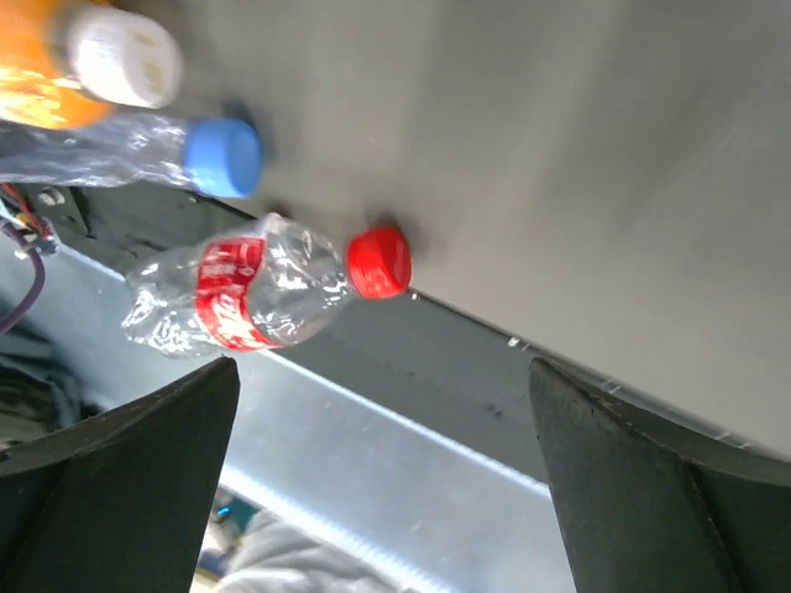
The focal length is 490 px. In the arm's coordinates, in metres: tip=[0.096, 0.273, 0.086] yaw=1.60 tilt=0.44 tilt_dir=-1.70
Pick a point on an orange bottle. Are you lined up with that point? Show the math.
Orange bottle: at (76, 58)
Where the gripper would land: (467, 224)
Gap right in the picture ≈ -0.133 m
Gap up in the picture ≈ 0.058 m
Picture right, in the arm's axes = (cos(yaw), sin(yaw)) = (cos(1.60), sin(1.60)) = (-0.029, 1.000)
Picture up, in the arm's axes = (-sin(yaw), cos(yaw)) = (-1.000, -0.029)
Move = gap right · picture right + gap up · picture up = -0.133 · (-0.029, 1.000) + 0.058 · (-1.000, -0.029) = (-0.054, -0.135) m
Goal = tip + move = (0.096, 0.273) + (-0.054, -0.135) = (0.042, 0.138) m
Length of the move = √((-0.054)² + (-0.135)²) = 0.145 m
Lined up (within 0.02 m)? 0.145 ≥ 0.02, so no
